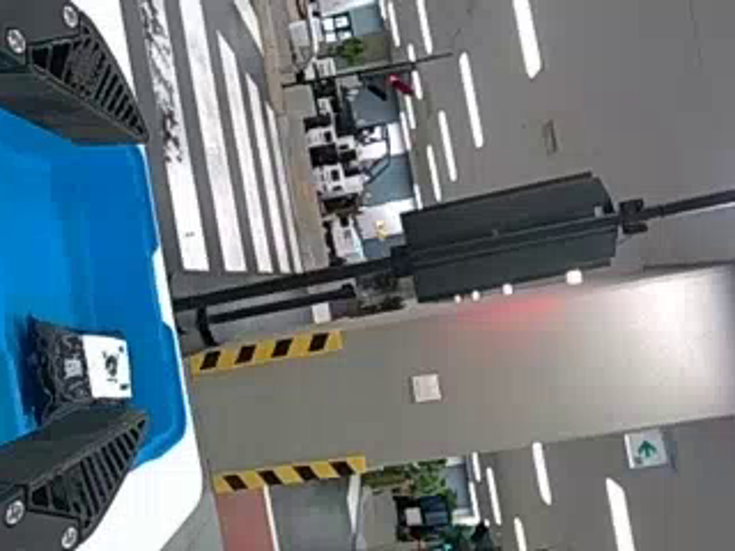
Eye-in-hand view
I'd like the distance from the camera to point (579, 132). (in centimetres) Around 391.6 cm.
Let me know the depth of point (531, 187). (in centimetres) About 186.3 cm.
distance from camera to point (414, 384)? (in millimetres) The camera is 2484 mm from point (414, 384).
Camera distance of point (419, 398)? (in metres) Around 2.483 m.
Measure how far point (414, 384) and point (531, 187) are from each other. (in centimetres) Close to 112.2 cm.
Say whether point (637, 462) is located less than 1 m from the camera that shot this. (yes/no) No.
